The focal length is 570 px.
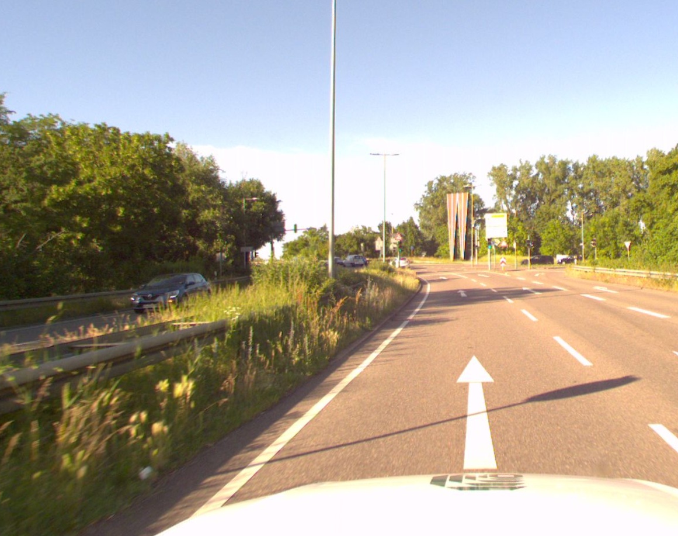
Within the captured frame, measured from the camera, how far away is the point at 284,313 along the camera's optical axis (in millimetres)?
10375

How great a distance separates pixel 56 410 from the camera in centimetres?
529

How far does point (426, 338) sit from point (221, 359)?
463 centimetres

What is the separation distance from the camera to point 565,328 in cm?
1104

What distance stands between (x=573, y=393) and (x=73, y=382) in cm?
464

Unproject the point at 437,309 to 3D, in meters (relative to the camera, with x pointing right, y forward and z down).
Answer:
(3.16, 17.38, 1.27)

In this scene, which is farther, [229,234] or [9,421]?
[229,234]

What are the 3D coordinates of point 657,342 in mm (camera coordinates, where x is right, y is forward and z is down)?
(5419, 8724, 1269)

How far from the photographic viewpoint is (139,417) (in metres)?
4.97

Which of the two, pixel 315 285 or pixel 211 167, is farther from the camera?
pixel 211 167

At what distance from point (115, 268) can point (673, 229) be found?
101ft

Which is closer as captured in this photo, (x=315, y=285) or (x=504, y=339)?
(x=504, y=339)

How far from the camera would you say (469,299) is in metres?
20.5

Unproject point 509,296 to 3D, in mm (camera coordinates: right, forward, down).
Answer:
(6667, 21036, 1079)

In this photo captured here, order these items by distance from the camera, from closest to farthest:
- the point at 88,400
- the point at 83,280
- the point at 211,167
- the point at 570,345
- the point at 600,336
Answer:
1. the point at 88,400
2. the point at 570,345
3. the point at 600,336
4. the point at 83,280
5. the point at 211,167

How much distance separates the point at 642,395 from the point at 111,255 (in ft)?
105

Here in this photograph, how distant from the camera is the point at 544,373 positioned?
274 inches

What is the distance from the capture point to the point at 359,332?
1176 cm

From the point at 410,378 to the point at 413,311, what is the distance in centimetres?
982

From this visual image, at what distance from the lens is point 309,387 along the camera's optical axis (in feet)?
23.4

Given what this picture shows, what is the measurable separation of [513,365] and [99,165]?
28.8 m

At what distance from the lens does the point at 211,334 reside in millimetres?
8009

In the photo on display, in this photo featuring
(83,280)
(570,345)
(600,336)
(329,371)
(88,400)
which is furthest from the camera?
(83,280)
